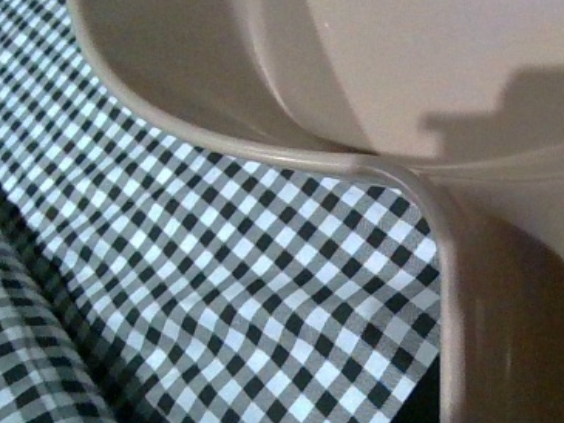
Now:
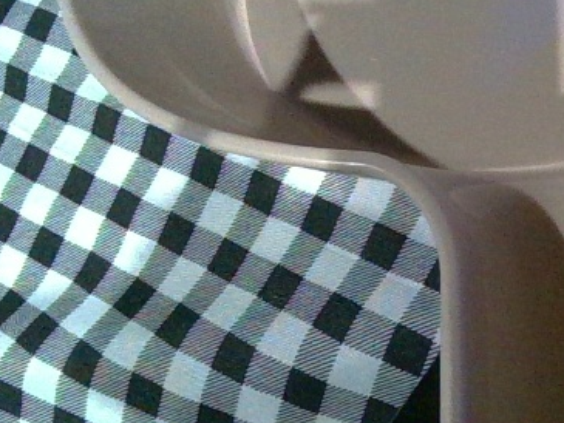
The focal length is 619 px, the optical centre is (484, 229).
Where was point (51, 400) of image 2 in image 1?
[395, 343]
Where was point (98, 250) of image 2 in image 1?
[432, 266]
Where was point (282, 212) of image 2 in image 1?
hidden
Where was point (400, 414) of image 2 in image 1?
on the gripper
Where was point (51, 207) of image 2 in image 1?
[407, 236]
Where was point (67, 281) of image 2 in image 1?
[410, 279]
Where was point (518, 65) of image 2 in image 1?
out of view
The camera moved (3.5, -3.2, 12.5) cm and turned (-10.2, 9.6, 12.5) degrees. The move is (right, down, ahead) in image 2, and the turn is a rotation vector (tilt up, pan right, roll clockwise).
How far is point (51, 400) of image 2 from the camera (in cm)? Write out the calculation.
Match in image 1: (395, 343)
Lens distortion: too large to triangulate
Estimated depth ≈ 17.0 cm
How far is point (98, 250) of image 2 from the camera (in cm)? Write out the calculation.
Match in image 1: (432, 266)
Lens distortion: small
Without the rotation = (432, 266) rotated by (10.2, -9.6, -12.5) degrees = (323, 178)
Parallax in x = 323 - 98 = 225 px
Pixels from centre = 323 - 484 = -161 px
Depth = (focal length · move right - pixels from centre · move ahead) / parallax = (619 · 3.5 - (-161) · 12.5) / 225 = (2166.5 - (-2012.5)) / 225 = 4179 / 225 = 18.6 cm
